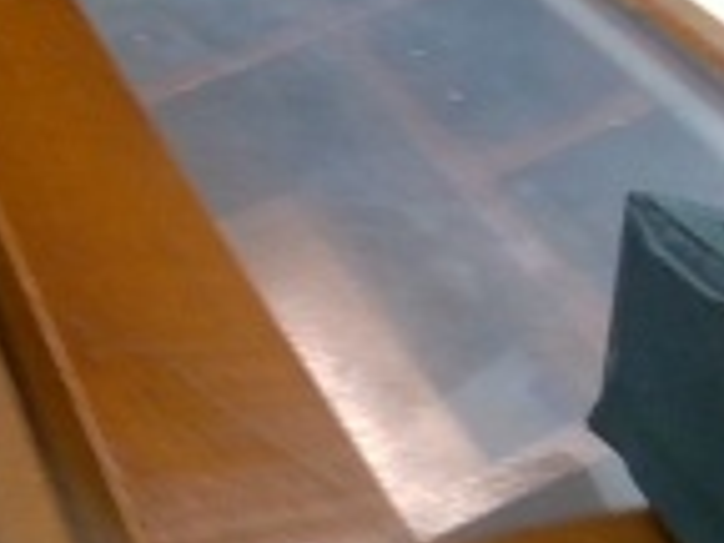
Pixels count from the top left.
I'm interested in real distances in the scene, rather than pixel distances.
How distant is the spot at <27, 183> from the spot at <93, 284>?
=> 0.019 meters.
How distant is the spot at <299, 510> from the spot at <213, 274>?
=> 0.037 meters.
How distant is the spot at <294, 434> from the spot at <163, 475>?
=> 0.015 meters.
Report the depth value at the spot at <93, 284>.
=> 0.106 meters.
